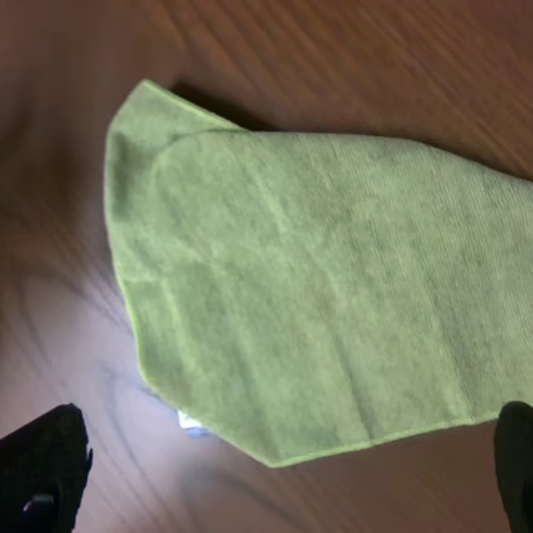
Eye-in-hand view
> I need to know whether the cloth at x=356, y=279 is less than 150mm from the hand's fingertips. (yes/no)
no
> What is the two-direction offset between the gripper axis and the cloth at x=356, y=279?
44mm right, 64mm down
